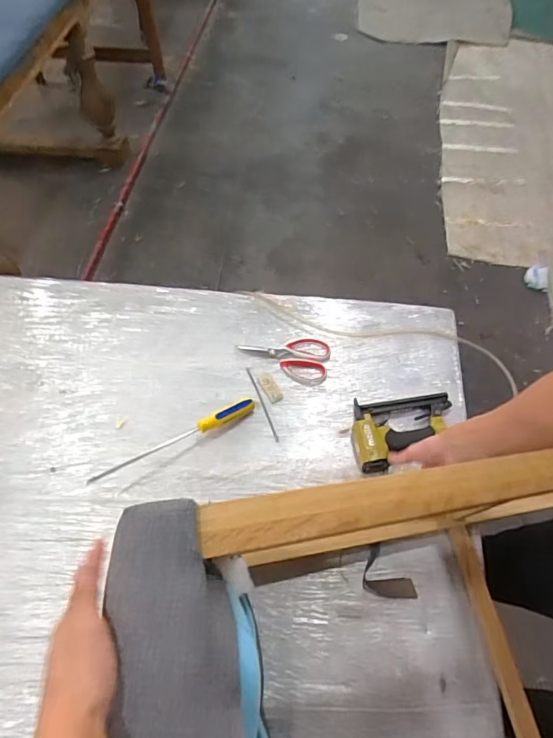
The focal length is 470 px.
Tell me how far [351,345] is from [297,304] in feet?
0.51

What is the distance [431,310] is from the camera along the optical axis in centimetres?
102.2

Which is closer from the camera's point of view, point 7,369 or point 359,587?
point 359,587

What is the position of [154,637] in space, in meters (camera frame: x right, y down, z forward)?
(-0.091, 0.201, 0.360)

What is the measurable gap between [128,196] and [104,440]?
1.57 m

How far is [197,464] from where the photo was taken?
0.85 m

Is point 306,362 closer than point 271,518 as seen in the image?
No

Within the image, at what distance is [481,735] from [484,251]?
171.7 centimetres

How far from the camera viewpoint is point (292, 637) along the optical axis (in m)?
0.71

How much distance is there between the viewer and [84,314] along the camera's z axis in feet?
3.41

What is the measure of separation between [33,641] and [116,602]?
18.46 inches

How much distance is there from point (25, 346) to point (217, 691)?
861 mm

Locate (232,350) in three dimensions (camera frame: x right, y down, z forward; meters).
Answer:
(-0.092, -0.038, 0.983)

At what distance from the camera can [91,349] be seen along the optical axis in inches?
39.27

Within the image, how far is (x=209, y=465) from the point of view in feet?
2.80

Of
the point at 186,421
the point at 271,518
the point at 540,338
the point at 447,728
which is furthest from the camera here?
the point at 540,338

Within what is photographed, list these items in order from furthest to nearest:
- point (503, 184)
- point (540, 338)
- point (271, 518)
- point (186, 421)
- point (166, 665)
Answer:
point (503, 184)
point (540, 338)
point (186, 421)
point (271, 518)
point (166, 665)

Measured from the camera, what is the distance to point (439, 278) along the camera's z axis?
189.1 cm

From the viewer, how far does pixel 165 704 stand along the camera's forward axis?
34.2 centimetres

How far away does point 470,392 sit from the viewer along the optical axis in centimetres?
164.1

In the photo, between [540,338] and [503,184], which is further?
[503,184]

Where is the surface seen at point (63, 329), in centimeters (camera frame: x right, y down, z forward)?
(-45.8, -8.7, 102.6)

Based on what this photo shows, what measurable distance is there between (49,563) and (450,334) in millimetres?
854
